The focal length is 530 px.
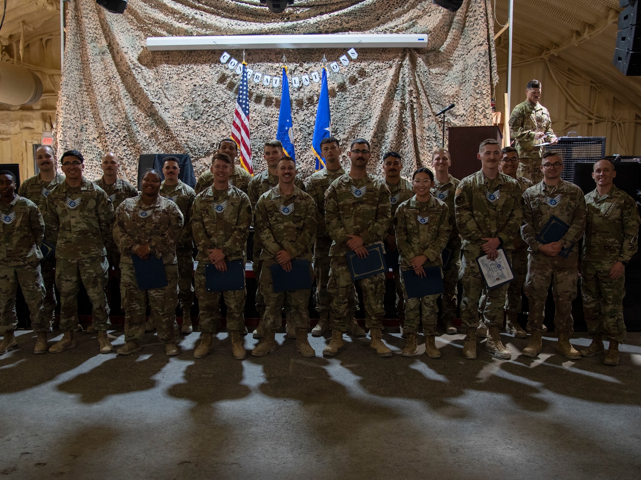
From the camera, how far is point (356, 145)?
13.8ft

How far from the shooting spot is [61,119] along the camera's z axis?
22.2 feet

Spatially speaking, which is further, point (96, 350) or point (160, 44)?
point (160, 44)

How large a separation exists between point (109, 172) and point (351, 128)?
3399 millimetres

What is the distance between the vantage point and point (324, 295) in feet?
15.4

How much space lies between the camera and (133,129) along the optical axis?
6.87 meters

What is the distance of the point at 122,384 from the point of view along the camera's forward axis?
3.53 meters

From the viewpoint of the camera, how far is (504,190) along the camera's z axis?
13.7 feet

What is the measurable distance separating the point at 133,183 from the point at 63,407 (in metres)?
4.37

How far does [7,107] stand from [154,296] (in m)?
11.1

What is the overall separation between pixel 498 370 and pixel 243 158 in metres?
4.08

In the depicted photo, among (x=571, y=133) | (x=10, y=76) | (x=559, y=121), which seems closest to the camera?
(x=571, y=133)

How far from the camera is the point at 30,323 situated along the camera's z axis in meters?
4.81

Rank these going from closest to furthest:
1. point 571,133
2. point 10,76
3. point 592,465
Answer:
point 592,465
point 571,133
point 10,76

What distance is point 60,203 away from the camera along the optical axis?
415 cm

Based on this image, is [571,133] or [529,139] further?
[571,133]

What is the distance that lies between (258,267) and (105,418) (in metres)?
1.90

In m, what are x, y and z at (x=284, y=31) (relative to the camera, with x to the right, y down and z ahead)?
(-0.49, -2.78, 7.21)

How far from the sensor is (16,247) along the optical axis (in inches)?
158

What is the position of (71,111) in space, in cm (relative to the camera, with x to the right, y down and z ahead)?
(-325, -168, 681)

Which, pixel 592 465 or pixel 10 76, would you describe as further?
pixel 10 76

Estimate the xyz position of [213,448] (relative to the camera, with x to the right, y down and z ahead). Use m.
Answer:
(-0.55, 1.07, 2.67)

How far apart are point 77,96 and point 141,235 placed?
384 centimetres
